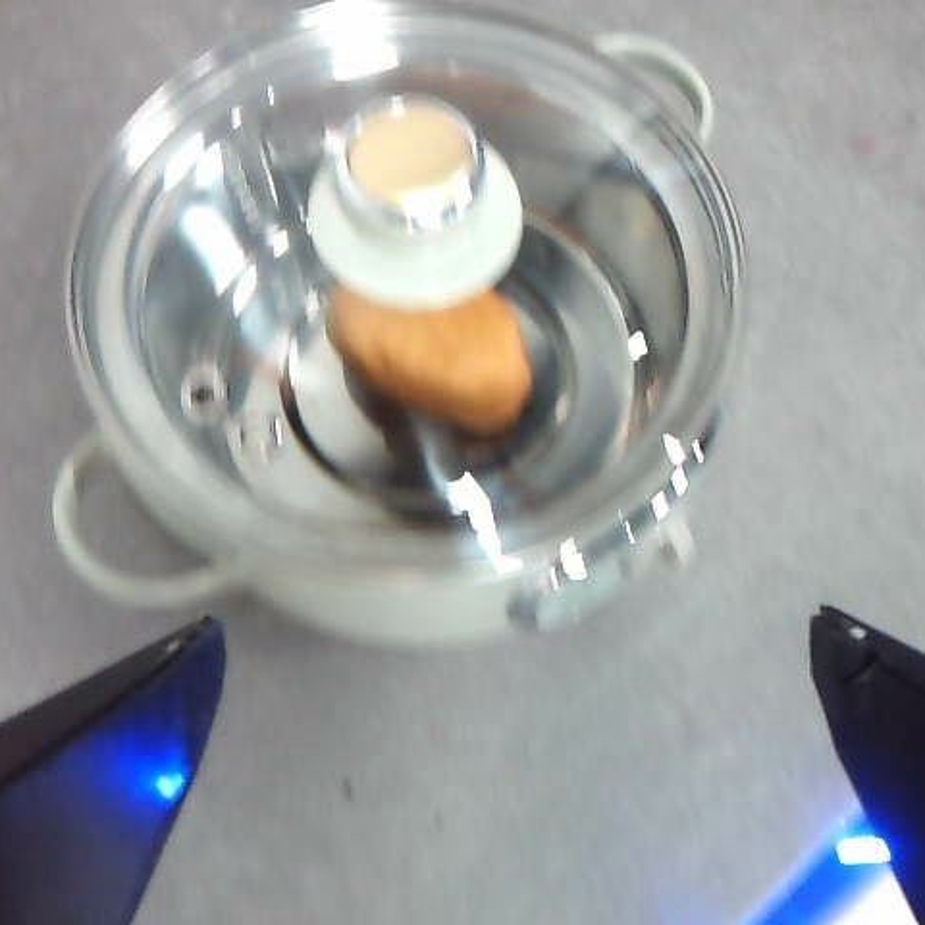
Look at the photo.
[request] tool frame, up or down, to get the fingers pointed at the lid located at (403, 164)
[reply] Up.
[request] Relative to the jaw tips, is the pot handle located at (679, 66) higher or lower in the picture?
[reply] Higher.
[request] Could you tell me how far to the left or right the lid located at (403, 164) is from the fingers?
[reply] Left 4 cm.
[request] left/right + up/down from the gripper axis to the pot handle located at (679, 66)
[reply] Right 7 cm, up 10 cm.
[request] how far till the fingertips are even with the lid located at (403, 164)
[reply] 17 cm.
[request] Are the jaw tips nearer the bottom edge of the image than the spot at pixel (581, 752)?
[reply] No.
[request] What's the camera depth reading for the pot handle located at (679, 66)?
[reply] 38 cm.
